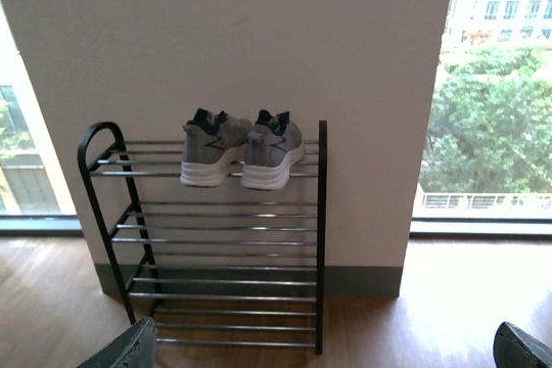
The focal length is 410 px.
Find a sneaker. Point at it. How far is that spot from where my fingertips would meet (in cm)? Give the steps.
Where the fingertips would meet: at (324, 332), depth ≈ 10.0 cm
Sneaker: at (275, 148), depth ≈ 76.7 cm
Ahead = object depth − fingertip depth = 76.7 − 10.0 = 66.7 cm
Right of the fingertips ≈ -4.0 cm
Down from the fingertips ≈ -19.6 cm
Distance = √(ahead² + right² + down²) = √(66.7² + (-4.0)² + (-19.6)²) = 69.6 cm
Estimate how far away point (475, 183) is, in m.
1.484
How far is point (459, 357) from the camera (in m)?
1.011
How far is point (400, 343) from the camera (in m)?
1.047
